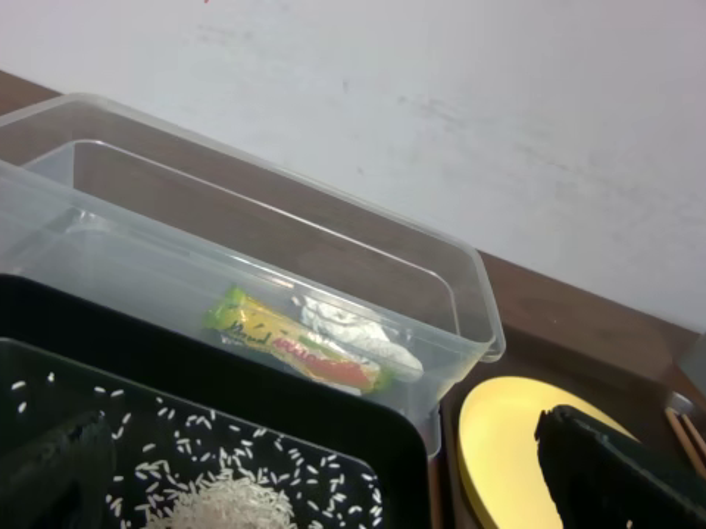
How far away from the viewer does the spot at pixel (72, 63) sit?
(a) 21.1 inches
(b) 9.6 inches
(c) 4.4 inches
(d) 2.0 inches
a
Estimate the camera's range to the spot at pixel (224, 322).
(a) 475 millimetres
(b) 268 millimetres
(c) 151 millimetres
b
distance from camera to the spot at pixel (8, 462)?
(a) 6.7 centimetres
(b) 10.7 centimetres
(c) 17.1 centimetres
a
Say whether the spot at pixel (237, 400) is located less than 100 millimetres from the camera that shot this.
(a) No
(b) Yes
a
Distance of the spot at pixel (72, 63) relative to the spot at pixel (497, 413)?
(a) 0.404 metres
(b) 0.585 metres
b
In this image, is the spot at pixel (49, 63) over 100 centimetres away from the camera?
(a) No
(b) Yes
a
